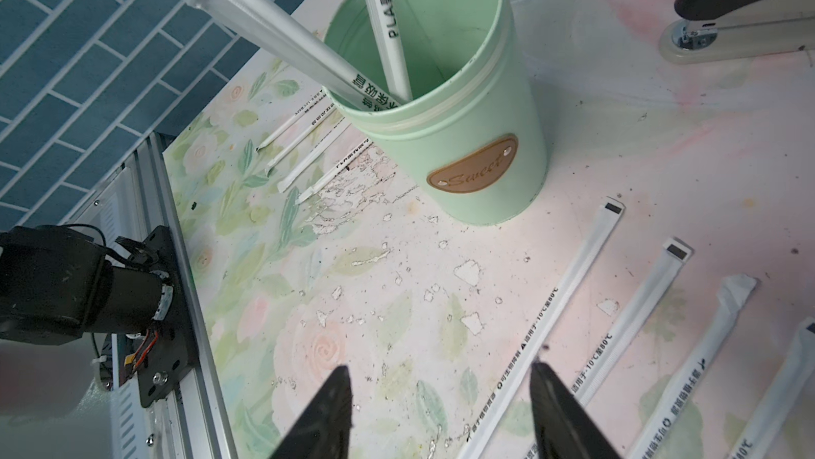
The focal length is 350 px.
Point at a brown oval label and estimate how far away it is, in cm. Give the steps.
Location: (472, 173)
Edge pixels: (440, 188), (516, 150)
Size in pixels = sqrt((516 - 440)**2 + (188 - 150)**2) = 85 px
Physical size ~ 5.3 cm
Distance from the camera = focal length * physical size / size in pixels = 350 * 5.3 / 85 = 21.8 cm
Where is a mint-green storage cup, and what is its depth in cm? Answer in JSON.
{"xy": [462, 138], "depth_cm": 18.3}
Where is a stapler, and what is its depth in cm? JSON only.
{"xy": [771, 2], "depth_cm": 21.7}
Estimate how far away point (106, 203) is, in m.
0.548
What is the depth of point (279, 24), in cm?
14.7
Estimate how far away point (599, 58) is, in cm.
30.0
